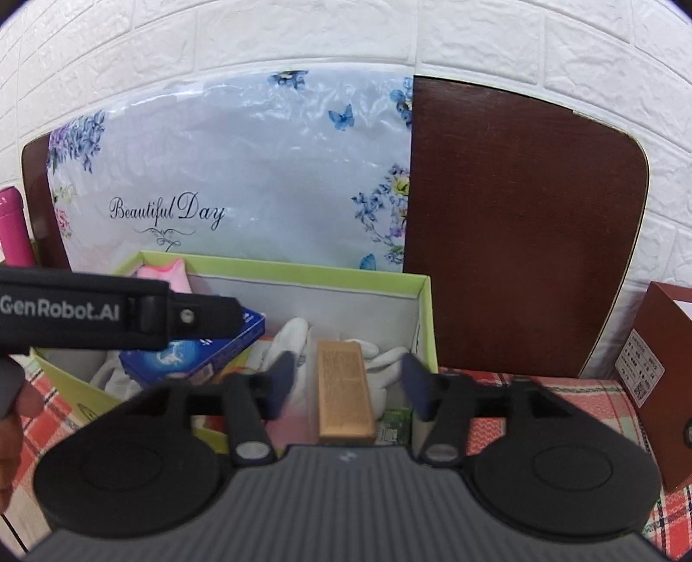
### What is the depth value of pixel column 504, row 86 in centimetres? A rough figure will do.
Roughly 19 cm

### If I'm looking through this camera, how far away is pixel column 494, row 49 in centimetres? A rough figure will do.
Roughly 18 cm

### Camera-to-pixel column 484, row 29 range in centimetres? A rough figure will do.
Roughly 17 cm

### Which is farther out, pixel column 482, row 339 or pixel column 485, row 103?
Pixel column 482, row 339

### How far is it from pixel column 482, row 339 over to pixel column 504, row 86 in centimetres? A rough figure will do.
Roughly 22 cm

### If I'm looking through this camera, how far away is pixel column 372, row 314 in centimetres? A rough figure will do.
Roughly 27 cm

